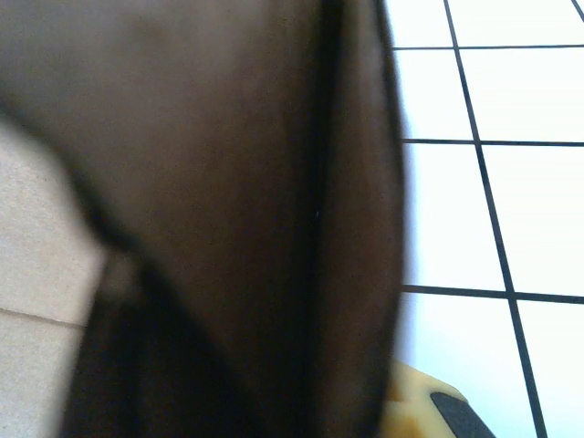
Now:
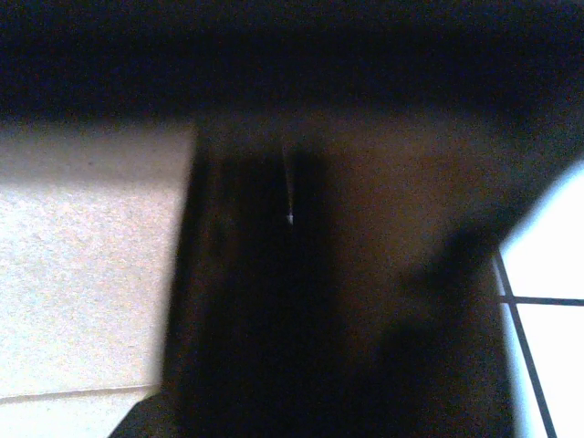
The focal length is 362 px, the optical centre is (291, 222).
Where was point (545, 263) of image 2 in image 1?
[552, 258]
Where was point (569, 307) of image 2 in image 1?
[574, 305]
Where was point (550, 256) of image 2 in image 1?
[558, 251]
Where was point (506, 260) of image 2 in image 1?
[510, 254]
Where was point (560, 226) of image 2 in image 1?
[573, 219]
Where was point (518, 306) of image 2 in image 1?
[519, 302]
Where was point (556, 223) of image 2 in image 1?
[568, 216]
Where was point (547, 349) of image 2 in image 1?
[546, 348]
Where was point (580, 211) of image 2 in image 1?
out of view
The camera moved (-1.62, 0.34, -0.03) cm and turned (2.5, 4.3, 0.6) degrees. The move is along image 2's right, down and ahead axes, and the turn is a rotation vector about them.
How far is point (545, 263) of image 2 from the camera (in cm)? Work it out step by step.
Match in image 1: (552, 258)
Lens distortion: small
Without the rotation = (552, 258) rotated by (-2.5, -4.3, -0.6) degrees = (514, 269)
Disparity in x = 514 - 545 = -31 px
Pixels from centre = 514 - 291 = 223 px
Depth = (focal length * move right - pixels from centre * move ahead) / disparity = (362 * (-1.62) - 223 * (-0.03)) / (-31) = (-586.44 - (-6.69)) / (-31) = -579.75 / (-31) = 18.7 cm
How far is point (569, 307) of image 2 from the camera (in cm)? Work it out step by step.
Match in image 1: (574, 305)
Lens distortion: small
Without the rotation = (574, 305) rotated by (-2.5, -4.3, -0.6) degrees = (536, 314)
Disparity in x = 536 - 569 = -33 px
Pixels from centre = 536 - 291 = 245 px
Depth = (focal length * move right - pixels from centre * move ahead) / disparity = (362 * (-1.62) - 245 * (-0.03)) / (-33) = (-586.44 - (-7.35)) / (-33) = -579.09 / (-33) = 17.5 cm
